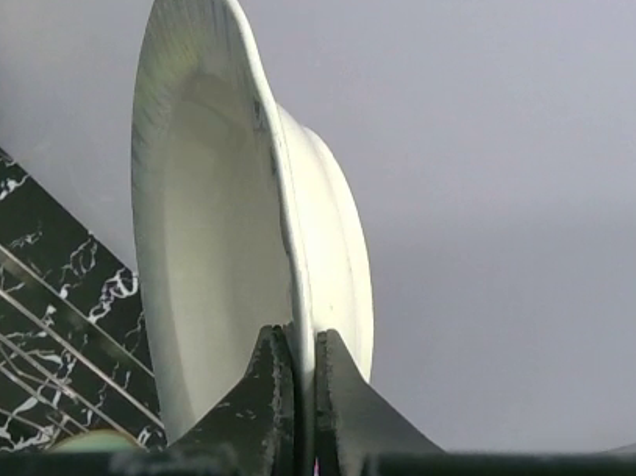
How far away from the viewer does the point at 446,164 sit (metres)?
0.453 metres.

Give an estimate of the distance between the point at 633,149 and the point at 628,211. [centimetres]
It comes to 4.9 centimetres.

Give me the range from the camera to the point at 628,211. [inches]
It's about 17.2 inches away.

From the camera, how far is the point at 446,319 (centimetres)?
Somewhere near 53.8 centimetres.

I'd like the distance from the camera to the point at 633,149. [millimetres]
Close to 412 millimetres.

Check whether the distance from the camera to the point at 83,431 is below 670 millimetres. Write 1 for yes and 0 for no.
1

